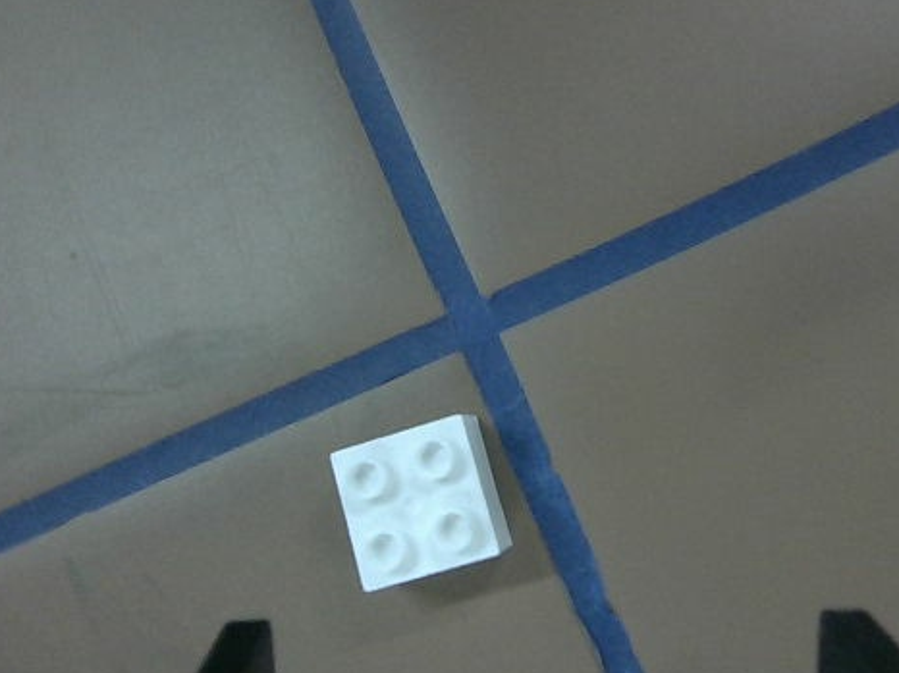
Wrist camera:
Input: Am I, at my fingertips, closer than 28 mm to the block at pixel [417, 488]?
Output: no
